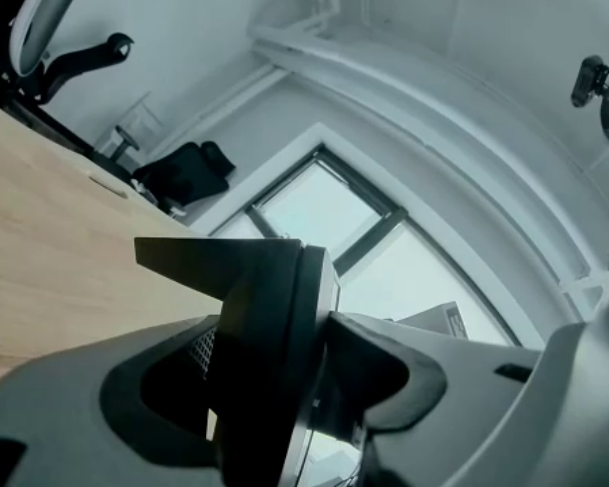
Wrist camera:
the point at (381, 309) camera range (metres): 1.51
estimated depth of the point at (254, 86) (metres): 1.50
sensor-to-point at (376, 239) distance (metres): 1.53
